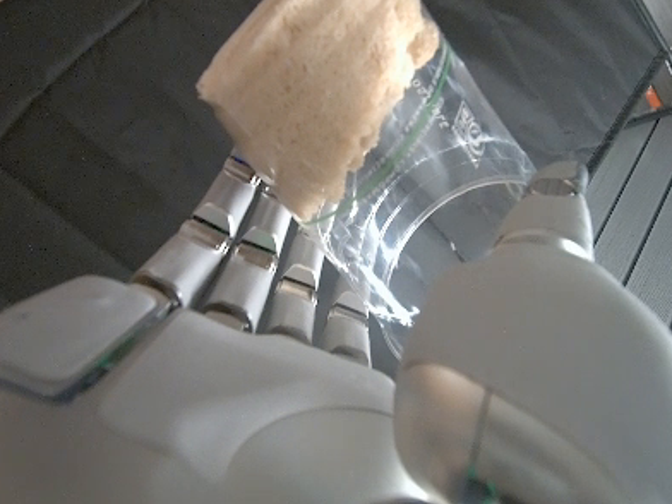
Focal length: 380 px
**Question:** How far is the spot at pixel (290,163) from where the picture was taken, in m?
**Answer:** approx. 0.102 m

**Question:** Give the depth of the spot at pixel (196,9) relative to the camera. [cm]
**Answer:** approx. 55.0 cm

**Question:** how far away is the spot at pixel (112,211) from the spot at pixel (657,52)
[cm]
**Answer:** approx. 126.8 cm

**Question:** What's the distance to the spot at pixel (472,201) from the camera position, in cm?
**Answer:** approx. 10.5 cm

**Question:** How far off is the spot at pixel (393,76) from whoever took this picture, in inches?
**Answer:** approx. 3.7 in

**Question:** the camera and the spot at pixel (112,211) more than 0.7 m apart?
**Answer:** nope

